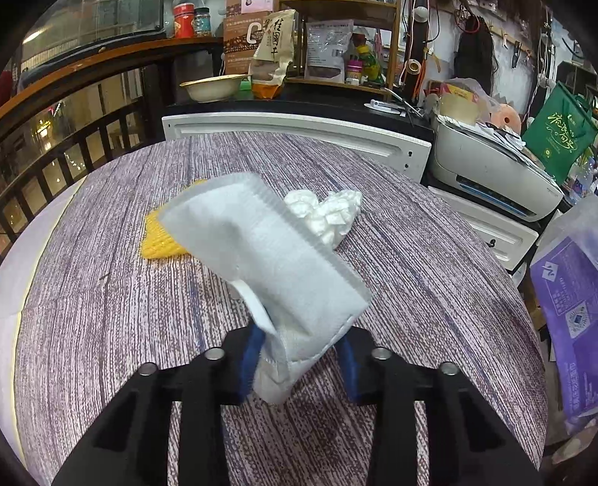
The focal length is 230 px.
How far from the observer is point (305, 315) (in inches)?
3.46

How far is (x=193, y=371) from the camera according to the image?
0.064 metres

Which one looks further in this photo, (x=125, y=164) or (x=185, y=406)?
(x=125, y=164)

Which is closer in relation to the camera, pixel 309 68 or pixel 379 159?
pixel 379 159

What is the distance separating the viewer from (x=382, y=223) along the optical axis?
0.712 ft

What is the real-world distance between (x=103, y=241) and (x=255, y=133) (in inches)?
12.46

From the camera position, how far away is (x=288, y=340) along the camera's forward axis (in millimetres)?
90

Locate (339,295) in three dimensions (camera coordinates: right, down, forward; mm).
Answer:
(16, 21, 89)

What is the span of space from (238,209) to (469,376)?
0.177m

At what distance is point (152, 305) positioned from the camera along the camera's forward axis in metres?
0.142

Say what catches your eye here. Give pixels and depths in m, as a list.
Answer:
- white face mask (268, 270): 0.088 m
- table (109, 319): 0.128 m
- yellow scrap (158, 240): 0.169 m
- crumpled white tissue (328, 215): 0.167 m

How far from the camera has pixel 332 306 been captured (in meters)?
0.088

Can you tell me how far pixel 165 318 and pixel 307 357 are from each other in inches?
4.27

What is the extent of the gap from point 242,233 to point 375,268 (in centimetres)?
12.5

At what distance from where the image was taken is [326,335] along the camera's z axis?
0.287 ft

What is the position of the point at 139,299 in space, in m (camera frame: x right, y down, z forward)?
(-0.123, 0.042, 0.145)

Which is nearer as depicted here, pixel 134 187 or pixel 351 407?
pixel 351 407

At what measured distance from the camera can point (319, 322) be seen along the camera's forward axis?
88mm
